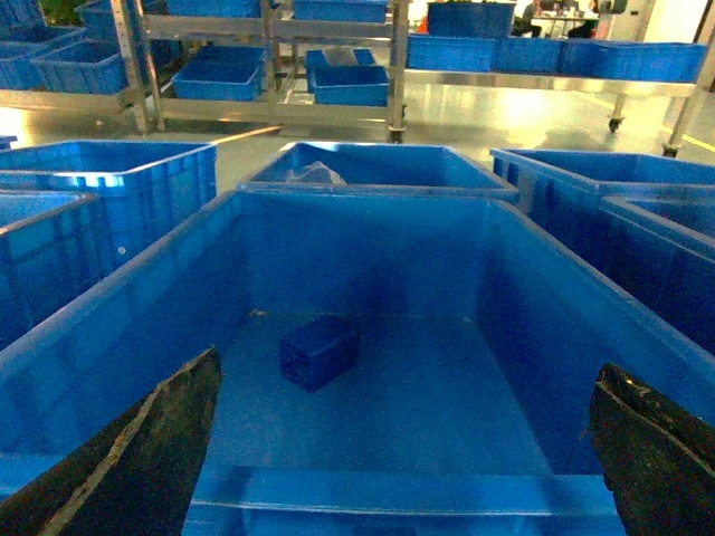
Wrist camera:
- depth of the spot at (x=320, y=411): 42 cm
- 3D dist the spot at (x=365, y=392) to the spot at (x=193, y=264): 20 cm
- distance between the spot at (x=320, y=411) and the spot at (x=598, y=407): 35 cm
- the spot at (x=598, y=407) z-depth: 10 cm
